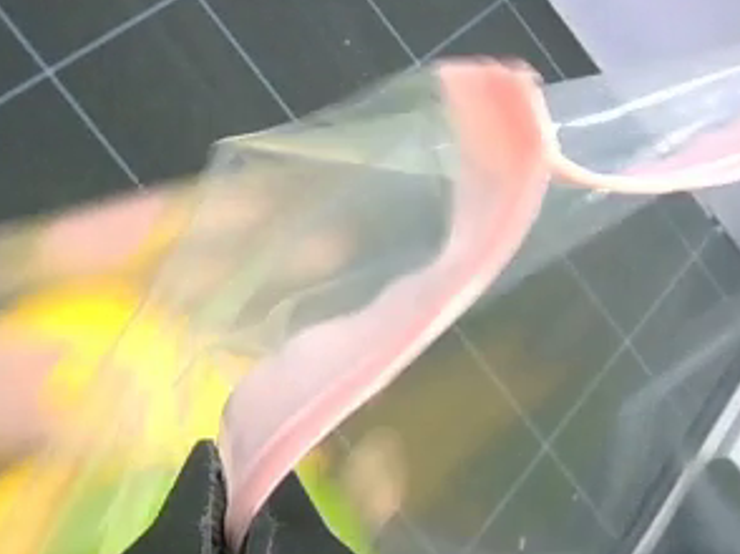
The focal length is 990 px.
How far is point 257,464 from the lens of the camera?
0.400 feet

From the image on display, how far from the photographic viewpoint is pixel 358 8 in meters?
0.604

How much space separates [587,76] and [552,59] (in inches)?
1.30

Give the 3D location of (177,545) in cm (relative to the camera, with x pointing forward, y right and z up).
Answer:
(9.6, -1.9, -2.7)

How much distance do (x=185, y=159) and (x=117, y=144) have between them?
0.037m

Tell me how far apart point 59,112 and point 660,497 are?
16.29 inches

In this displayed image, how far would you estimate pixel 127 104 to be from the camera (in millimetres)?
495

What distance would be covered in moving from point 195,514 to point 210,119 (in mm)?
433

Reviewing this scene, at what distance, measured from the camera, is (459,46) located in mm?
641

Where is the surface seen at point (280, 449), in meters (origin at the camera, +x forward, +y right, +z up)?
(0.117, -0.011, -0.021)

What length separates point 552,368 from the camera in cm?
60.3

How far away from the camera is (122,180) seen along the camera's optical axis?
0.480 m

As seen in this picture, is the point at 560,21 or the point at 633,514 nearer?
the point at 633,514

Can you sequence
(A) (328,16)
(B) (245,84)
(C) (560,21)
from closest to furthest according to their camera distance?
(B) (245,84), (A) (328,16), (C) (560,21)

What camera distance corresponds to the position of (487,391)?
0.571 metres

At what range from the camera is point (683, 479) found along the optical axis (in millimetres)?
623

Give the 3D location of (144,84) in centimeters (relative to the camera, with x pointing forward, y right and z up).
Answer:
(50.4, -11.6, 9.8)

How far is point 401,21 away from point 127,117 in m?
0.204

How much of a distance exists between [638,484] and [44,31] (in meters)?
0.424

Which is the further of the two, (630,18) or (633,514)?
(630,18)

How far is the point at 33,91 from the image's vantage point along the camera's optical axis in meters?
0.468

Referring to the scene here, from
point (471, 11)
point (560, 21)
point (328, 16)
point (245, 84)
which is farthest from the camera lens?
point (560, 21)

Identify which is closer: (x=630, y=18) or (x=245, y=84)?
(x=245, y=84)
